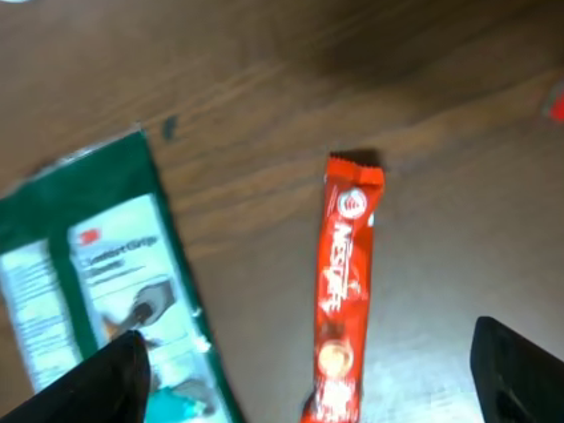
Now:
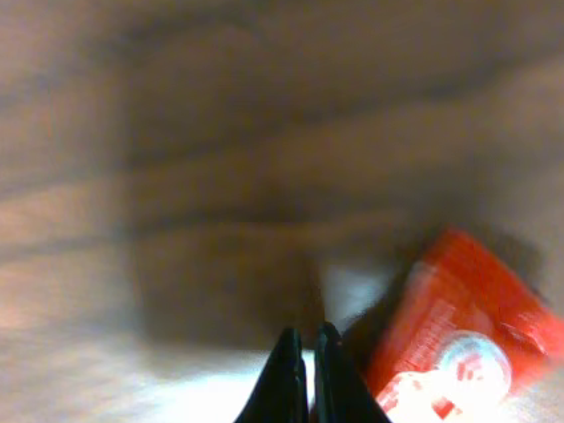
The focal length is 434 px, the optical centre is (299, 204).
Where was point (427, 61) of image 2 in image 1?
[396, 107]
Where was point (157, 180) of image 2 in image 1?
[291, 163]
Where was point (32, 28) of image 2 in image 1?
[246, 110]
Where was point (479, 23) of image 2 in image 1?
[416, 91]
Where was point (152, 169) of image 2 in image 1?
[289, 159]
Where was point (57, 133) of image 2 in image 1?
[254, 148]
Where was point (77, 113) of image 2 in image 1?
[261, 140]
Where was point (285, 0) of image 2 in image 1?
[338, 90]
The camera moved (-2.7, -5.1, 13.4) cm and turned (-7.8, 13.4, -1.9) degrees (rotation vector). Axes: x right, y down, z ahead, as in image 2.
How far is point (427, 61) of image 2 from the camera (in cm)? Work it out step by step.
In image 1: (396, 107)
Lens distortion: small
Corrected for the turn = (396, 107) rotated by (7.8, -13.4, 1.9) degrees = (299, 47)
Shift in x = 299 - 427 = -128 px
Pixels from centre = 299 - 299 = 0 px
Depth = (focal length × move right - pixels from centre × move ahead) / shift = (434 × (-2.7) - 0 × 13.4) / (-128) = (-1171.8 - 0) / (-128) = -1171.8 / (-128) = 9.2 cm
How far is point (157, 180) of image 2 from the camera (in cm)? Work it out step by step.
In image 1: (291, 163)
Lens distortion: small
Corrected for the turn = (291, 163) rotated by (7.8, -13.4, 1.9) degrees = (188, 98)
Shift in y = 98 - 180 = -82 px
Pixels from centre = 98 - 204 = -106 px
Depth = (focal length × move down - pixels from centre × move ahead) / shift = (434 × (-5.1) - (-106) × 13.4) / (-82) = (-2213.4 - (-1420.4)) / (-82) = -793 / (-82) = 9.7 cm
